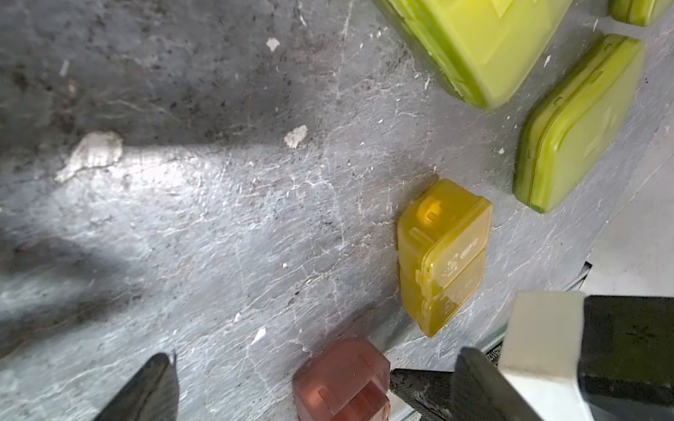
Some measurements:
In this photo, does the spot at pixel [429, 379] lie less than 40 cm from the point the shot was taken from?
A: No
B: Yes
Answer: B
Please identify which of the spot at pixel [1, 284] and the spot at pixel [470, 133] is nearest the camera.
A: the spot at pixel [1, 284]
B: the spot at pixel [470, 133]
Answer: A
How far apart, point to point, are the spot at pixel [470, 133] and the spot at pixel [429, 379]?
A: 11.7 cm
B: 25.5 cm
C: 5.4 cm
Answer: A
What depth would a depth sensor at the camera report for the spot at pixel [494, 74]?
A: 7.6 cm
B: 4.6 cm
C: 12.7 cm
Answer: C
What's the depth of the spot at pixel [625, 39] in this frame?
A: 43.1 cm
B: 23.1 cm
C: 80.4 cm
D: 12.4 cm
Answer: B
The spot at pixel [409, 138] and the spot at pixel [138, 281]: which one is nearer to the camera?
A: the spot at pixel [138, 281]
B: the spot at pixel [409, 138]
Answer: A
